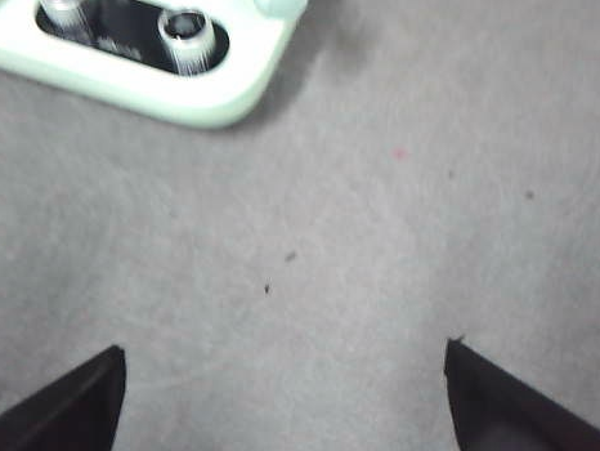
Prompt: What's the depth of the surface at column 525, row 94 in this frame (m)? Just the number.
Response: 0.429

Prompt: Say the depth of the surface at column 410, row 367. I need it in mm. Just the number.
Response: 347

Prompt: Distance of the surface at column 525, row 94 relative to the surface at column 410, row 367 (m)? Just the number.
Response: 0.221

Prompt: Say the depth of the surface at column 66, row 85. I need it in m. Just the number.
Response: 0.390

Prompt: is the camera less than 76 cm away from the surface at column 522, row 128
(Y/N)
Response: Y.

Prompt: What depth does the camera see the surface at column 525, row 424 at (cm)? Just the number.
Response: 8.9

